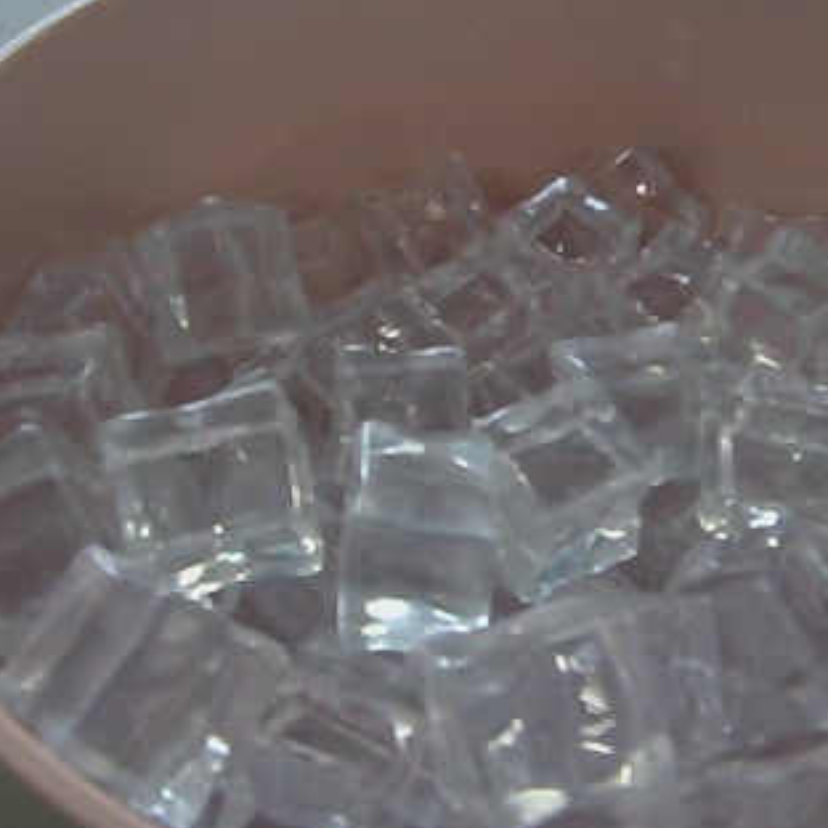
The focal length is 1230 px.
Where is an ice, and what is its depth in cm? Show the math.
Location: (250, 526)
Edge pixels: (121, 516), (312, 471)
Size in the image = √((312 − 121)² + (516 − 471)²) = 196 px
Actual size ≈ 2.8 cm
Distance = focal length × actual size / size in the image = 1230 × 2.8 / 196 = 17.6 cm
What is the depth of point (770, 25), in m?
0.246
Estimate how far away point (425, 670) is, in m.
0.157
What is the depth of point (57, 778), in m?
0.117
